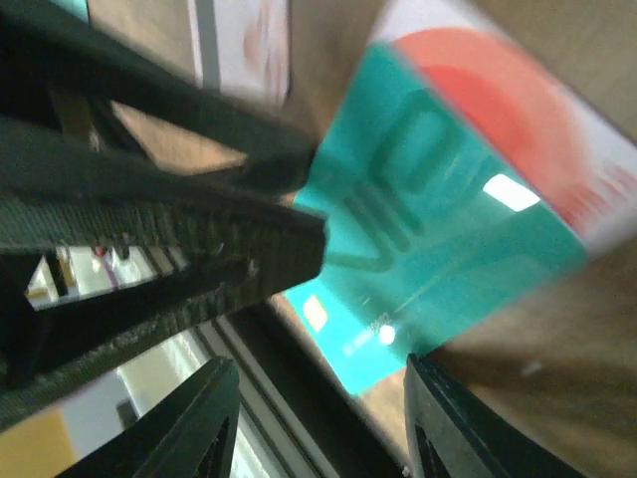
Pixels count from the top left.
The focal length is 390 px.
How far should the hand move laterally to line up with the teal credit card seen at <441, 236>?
right 2.4 centimetres
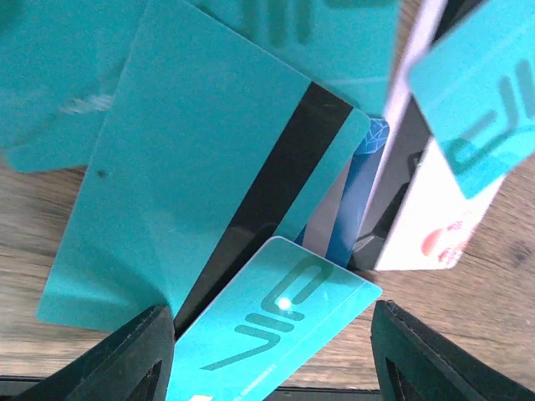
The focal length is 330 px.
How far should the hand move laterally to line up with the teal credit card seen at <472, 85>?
right 5.3 centimetres
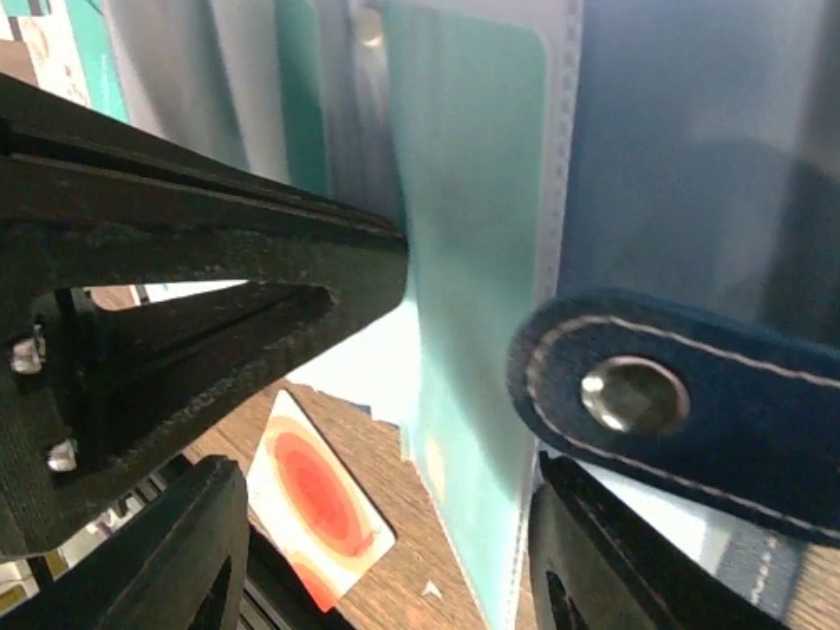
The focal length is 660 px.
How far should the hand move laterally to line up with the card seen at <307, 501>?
left 2.5 centimetres
